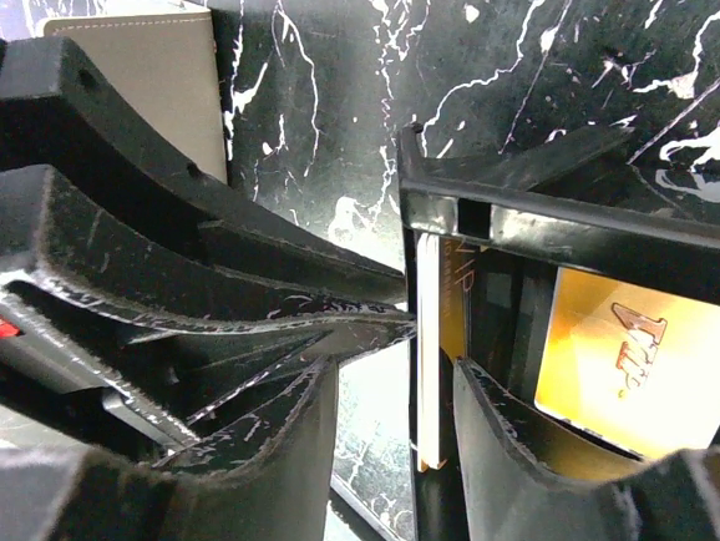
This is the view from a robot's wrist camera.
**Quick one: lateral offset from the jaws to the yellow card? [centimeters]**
Right: 7.4 centimetres

